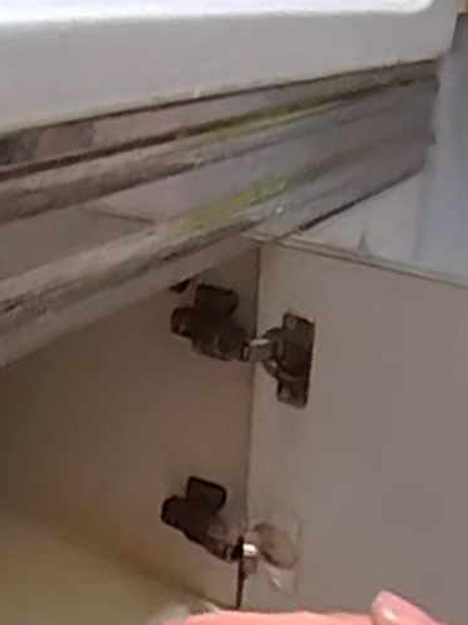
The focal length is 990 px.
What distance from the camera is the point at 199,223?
0.513 m

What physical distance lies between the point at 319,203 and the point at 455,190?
275mm

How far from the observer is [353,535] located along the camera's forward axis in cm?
65.2

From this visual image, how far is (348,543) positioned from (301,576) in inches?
1.70

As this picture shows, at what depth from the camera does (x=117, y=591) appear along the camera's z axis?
76.7 centimetres

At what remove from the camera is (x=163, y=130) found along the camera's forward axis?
18.08 inches

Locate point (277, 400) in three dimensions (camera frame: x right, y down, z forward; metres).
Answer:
(0.027, 0.054, 0.642)

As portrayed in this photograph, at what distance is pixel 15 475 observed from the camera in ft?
2.660

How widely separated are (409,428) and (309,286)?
0.102m

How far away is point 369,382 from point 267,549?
155 millimetres

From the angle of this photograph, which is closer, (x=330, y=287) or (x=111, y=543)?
(x=330, y=287)

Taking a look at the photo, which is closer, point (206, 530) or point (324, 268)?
point (324, 268)

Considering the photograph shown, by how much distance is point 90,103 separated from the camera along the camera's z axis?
384mm

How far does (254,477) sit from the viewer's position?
0.674 meters

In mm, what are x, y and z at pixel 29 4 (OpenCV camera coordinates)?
(-208, -313, 975)

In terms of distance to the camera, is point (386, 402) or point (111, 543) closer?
point (386, 402)

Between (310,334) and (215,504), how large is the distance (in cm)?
15.8

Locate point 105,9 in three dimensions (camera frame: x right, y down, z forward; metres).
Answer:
(-0.124, -0.292, 0.928)

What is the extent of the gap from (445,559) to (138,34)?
0.386m

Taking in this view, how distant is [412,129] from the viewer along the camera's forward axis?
81.1 centimetres

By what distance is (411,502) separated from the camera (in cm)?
62.8
